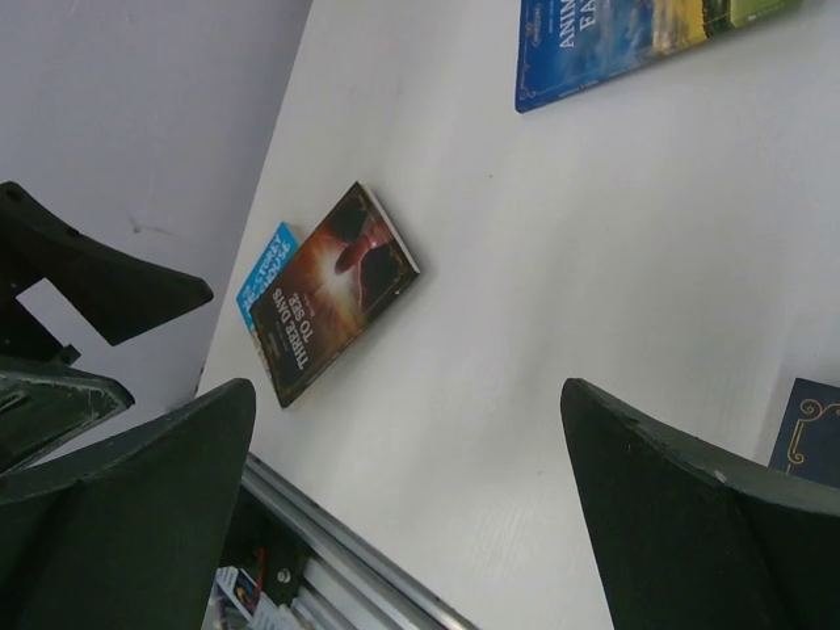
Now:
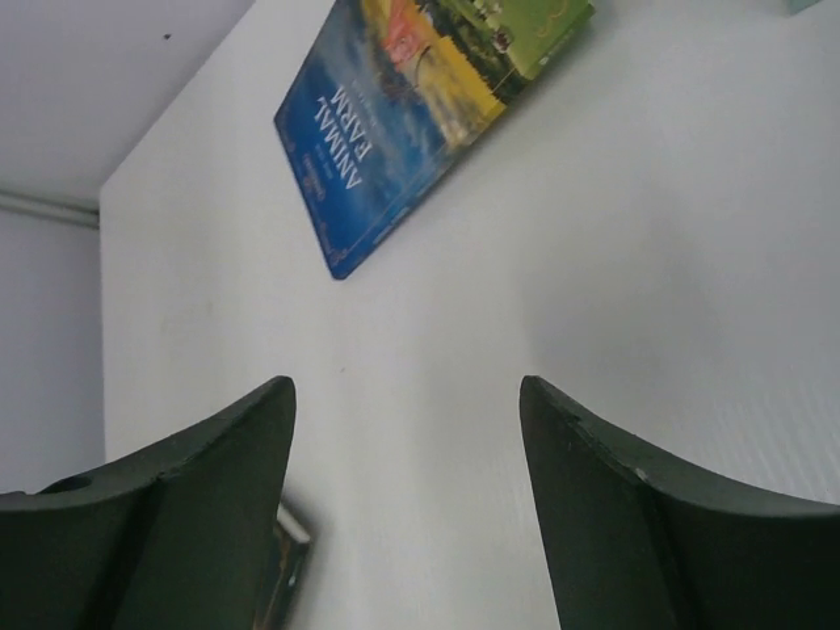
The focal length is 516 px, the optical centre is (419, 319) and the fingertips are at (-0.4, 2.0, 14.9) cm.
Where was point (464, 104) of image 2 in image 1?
[680, 23]
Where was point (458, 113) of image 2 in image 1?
[672, 28]
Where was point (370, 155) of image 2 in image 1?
[590, 29]
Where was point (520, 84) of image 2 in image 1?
[726, 27]
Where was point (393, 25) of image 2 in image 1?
out of view
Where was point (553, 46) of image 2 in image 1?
[763, 10]
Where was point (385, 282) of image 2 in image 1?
[554, 128]
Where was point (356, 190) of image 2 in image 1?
[566, 51]
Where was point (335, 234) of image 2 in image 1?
[532, 77]
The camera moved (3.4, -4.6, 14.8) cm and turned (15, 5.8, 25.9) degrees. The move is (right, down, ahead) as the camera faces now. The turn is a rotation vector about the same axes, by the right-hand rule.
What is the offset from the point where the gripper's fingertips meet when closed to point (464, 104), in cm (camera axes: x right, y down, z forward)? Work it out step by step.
Match in image 1: (680, 23)
Lens distortion: small, but the parallax is too slight for a reliable depth
Depth ≈ 25.9 cm
Right of the camera = (x - centre x) × depth / focal length = (464 - 419) × 25.9 / 516 = 2.3 cm
Down from the camera = (y - centre y) × depth / focal length = (104 - 319) × 25.9 / 516 = -10.8 cm
Offset = (right, down, depth) - fingertips = (2.3, -10.8, 25.9) - (-0.4, 2.0, 14.9) = (2.7, -12.8, 11.0) cm
Between the fingers? no
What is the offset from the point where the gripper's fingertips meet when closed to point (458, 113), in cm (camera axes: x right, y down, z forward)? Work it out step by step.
Match in image 1: (672, 28)
Lens distortion: small, but the parallax is too slight for a reliable depth
Depth ≈ 26.2 cm
Right of the camera = (x - centre x) × depth / focal length = (458 - 419) × 26.2 / 516 = 2.0 cm
Down from the camera = (y - centre y) × depth / focal length = (113 - 319) × 26.2 / 516 = -10.5 cm
Offset = (right, down, depth) - fingertips = (2.0, -10.5, 26.2) - (-0.4, 2.0, 14.9) = (2.4, -12.5, 11.3) cm
Between the fingers? no
